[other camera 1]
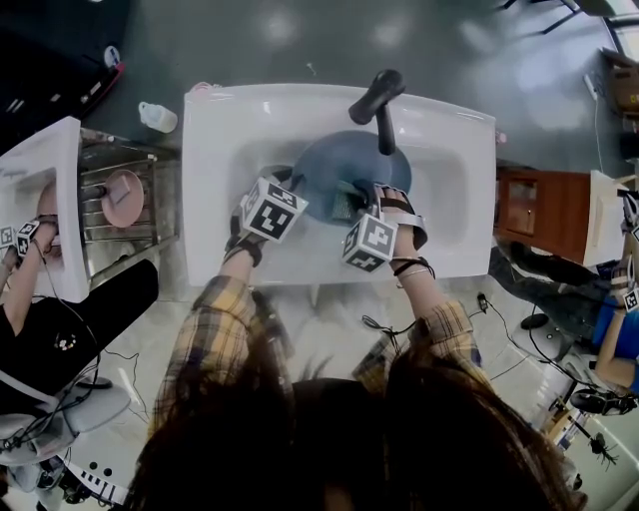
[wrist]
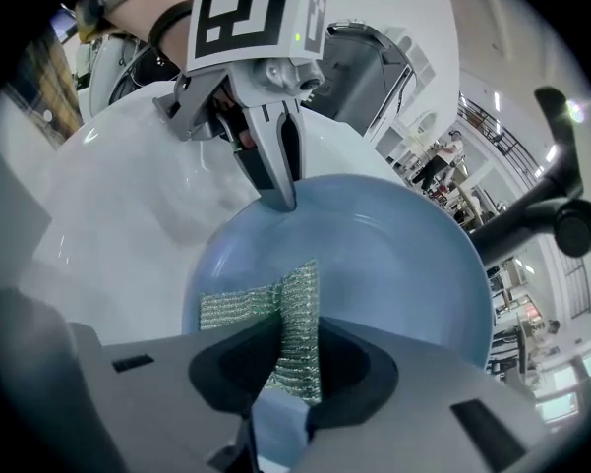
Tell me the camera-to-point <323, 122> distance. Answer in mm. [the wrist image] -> approximately 249 millimetres
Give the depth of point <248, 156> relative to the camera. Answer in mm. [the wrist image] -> approximately 104 millimetres
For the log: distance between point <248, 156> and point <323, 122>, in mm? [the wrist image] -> approximately 235 millimetres
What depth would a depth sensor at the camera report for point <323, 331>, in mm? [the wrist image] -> approximately 60 millimetres
